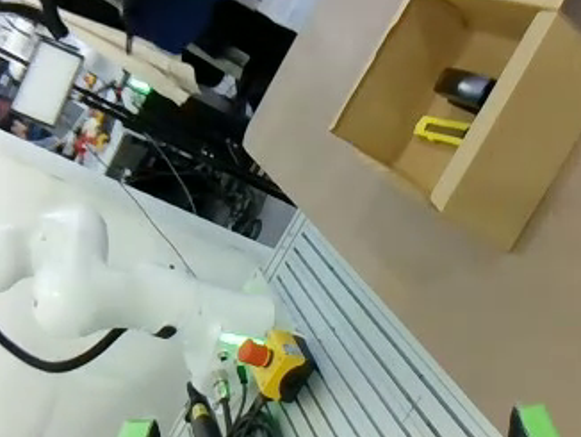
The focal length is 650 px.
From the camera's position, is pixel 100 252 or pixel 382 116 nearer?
pixel 382 116

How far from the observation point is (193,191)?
3355 mm

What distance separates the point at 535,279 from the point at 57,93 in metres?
1.280

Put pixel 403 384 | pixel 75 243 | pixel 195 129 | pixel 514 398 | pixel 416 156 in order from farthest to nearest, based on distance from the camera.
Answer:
pixel 195 129 → pixel 75 243 → pixel 403 384 → pixel 416 156 → pixel 514 398

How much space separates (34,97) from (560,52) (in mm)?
1278

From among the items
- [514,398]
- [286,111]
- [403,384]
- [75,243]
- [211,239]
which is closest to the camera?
[514,398]

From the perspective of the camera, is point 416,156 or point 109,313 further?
point 109,313

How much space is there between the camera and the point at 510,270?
50.3 centimetres

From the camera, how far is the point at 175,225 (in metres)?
2.244

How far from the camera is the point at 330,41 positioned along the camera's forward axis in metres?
0.997

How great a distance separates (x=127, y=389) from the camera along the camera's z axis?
91.61 inches

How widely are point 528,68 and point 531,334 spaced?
200 mm

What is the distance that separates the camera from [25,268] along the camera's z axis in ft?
3.003

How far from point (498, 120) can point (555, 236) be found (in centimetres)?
10.3

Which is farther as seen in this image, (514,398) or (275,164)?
(275,164)

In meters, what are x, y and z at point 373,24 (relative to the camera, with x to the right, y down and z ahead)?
(0.116, -0.277, 0.886)

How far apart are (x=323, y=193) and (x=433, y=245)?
9.75 inches

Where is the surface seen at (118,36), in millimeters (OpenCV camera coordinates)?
(-556, -585, 1976)

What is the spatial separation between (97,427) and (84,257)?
5.468 ft

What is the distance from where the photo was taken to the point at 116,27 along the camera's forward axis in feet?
6.547

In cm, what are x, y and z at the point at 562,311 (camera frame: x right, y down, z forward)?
(20.0, 6.8, 44.3)

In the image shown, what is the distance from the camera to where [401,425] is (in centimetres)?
73.1

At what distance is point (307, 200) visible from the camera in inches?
33.72
